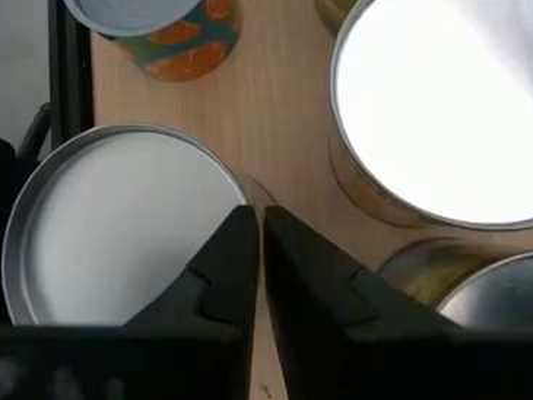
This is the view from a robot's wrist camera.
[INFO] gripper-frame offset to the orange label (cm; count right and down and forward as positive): (-2, -2, +11)
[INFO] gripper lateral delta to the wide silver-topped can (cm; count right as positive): +5
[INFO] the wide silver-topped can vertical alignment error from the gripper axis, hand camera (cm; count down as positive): -3
